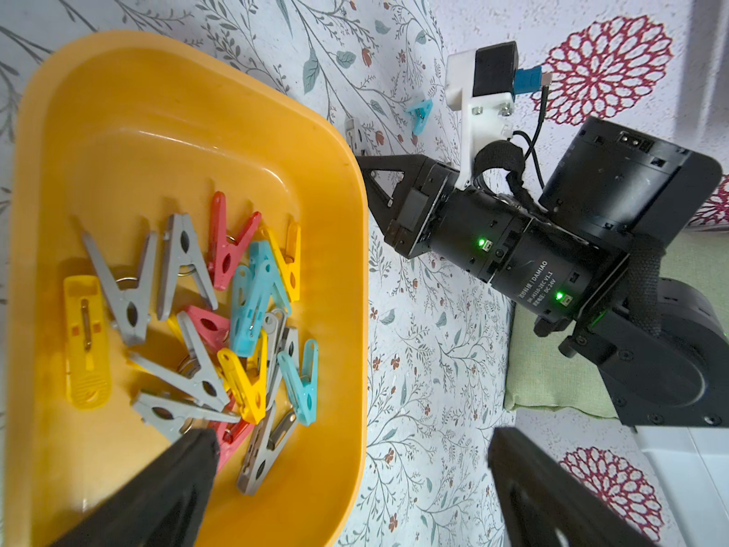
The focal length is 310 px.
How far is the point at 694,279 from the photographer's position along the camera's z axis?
58.3 centimetres

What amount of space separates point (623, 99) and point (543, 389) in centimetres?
50.6

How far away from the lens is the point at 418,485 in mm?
393

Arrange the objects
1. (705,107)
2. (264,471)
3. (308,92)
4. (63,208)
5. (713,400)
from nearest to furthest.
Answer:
(63,208) < (713,400) < (264,471) < (308,92) < (705,107)

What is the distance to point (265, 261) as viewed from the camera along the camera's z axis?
20.8cm

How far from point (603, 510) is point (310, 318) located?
0.638 feet

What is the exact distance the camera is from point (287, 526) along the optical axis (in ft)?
0.62

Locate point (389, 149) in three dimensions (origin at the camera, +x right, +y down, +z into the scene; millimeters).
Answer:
(28, -131, 344)

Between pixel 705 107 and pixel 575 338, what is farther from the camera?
pixel 705 107

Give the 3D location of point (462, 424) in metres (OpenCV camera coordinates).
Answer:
(0.156, 0.227, 0.495)

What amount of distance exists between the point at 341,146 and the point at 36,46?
0.494 ft

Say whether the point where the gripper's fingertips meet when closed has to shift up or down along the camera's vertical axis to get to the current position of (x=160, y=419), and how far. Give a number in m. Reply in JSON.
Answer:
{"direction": "down", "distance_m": 0.021}

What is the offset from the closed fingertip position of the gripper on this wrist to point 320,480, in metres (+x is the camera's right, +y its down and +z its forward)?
(-0.029, 0.085, 0.118)

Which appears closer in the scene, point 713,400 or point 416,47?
point 713,400

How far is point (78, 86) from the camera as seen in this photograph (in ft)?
0.36

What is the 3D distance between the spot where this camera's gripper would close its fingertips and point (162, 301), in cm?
13.1

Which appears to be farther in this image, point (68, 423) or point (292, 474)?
point (292, 474)

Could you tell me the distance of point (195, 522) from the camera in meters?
0.08

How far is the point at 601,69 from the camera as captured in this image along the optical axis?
18.43 inches

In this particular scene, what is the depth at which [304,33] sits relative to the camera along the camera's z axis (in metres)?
0.26

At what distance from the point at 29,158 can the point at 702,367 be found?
0.962 ft

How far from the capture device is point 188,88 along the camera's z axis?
5.57 inches

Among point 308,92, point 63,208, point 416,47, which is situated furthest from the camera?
point 416,47

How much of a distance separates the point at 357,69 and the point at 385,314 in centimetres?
23.8

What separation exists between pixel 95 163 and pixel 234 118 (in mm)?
70

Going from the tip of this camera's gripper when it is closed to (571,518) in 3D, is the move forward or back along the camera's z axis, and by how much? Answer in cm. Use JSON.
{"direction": "back", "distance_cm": 2.8}

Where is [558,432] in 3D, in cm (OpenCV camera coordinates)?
(45.0, 34.6, 71.7)
